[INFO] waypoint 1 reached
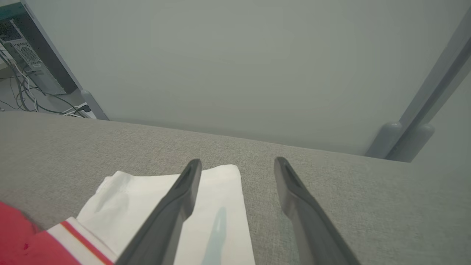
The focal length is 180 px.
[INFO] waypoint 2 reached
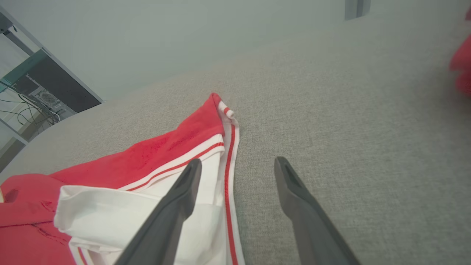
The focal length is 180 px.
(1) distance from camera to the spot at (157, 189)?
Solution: 0.151 metres
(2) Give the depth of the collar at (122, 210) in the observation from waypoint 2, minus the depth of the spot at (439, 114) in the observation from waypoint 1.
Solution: -0.208 metres
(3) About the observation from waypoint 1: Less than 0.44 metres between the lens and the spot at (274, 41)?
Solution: yep
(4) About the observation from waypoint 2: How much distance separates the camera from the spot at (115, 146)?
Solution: 0.249 metres
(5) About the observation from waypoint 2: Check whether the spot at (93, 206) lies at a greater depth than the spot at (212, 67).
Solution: nope
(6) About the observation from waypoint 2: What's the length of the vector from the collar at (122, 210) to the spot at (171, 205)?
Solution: 0.084 metres
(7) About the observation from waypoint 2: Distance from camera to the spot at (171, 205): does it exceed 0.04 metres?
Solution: yep
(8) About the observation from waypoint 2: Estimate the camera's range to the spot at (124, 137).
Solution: 0.256 metres
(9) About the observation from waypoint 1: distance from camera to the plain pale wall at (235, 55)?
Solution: 0.378 metres
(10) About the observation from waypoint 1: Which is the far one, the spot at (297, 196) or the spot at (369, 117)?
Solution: the spot at (369, 117)
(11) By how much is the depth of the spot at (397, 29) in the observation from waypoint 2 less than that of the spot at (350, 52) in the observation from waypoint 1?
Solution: 0.113 metres
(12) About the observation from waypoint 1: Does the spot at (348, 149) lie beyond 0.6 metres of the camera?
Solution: nope
